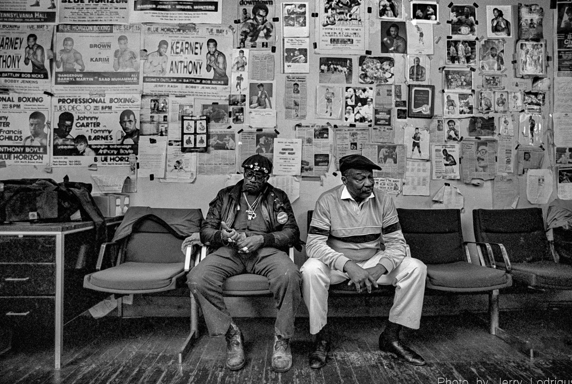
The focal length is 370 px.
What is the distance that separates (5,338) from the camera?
2.58 meters

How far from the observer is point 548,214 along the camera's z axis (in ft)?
11.5

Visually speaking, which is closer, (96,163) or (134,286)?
(134,286)

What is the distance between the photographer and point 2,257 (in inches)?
94.3

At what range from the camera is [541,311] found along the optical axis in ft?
11.7

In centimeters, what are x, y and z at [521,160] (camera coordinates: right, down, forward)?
(229, -31, 363)

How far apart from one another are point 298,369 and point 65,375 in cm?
147

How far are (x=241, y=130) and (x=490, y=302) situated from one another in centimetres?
258

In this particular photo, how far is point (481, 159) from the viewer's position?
142 inches

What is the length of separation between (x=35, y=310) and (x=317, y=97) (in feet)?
9.21

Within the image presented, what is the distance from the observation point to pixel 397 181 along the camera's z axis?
140 inches

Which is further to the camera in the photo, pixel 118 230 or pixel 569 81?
pixel 569 81

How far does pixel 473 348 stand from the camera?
274cm

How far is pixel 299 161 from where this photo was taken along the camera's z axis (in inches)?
138

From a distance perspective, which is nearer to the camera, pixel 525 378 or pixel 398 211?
pixel 525 378

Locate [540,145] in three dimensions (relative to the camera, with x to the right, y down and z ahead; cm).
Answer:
(250, -46, 366)

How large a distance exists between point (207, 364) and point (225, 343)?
338mm

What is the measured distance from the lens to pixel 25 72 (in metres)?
3.35

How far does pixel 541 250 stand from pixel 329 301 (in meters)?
1.95

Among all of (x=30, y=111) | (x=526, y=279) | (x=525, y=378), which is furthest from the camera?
(x=30, y=111)

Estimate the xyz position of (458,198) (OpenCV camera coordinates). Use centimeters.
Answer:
(167, 7, 360)

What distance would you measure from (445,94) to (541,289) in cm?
188

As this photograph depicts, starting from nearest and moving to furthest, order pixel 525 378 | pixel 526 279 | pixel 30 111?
pixel 525 378 → pixel 526 279 → pixel 30 111
